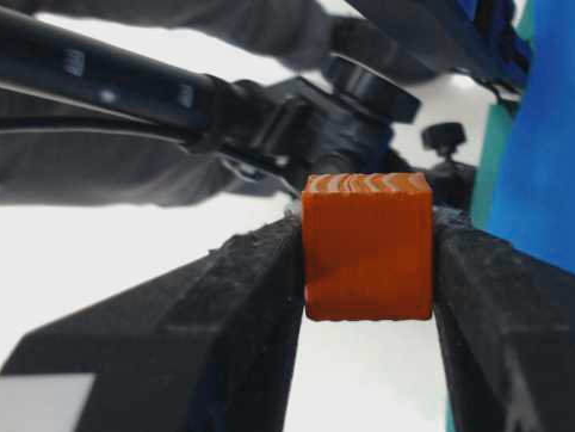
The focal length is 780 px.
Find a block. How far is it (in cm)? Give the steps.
Location: (369, 235)
Edges: (304, 248), (432, 246)
Size in pixels = sqrt((432 - 304)**2 + (248 - 246)**2) = 128 px
Real size ~ 2.4 cm
Depth = focal length * real size / size in pixels = 780 * 2.4 / 128 = 14.6 cm
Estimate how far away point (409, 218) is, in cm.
14.5
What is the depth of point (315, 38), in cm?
134.2
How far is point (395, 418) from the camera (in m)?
1.241
